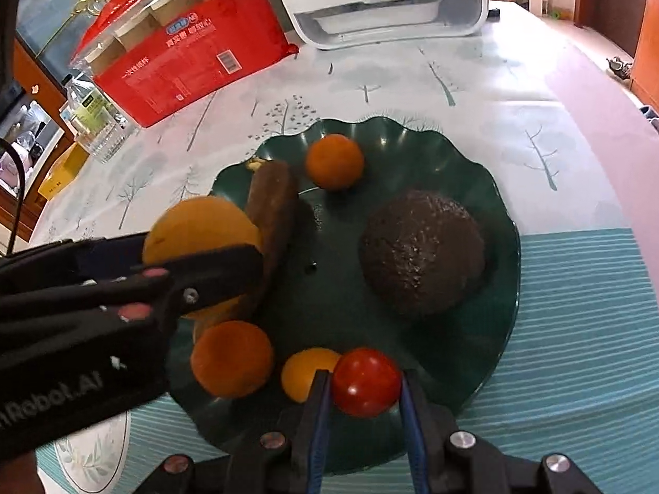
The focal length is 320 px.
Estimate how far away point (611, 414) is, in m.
0.13
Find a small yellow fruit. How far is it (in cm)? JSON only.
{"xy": [298, 371], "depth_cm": 14.8}
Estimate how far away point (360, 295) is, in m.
0.18
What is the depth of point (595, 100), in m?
0.21
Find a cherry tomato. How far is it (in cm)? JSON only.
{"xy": [365, 378], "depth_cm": 10.7}
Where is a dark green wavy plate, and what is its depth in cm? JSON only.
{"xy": [318, 302], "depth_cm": 18.7}
